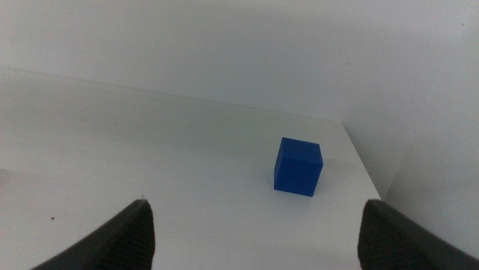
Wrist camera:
- the blue cube depth along approach from the fingertips (cm): 26.2
- the blue cube offset from gripper (L/R) (cm; positive means right): 6.1
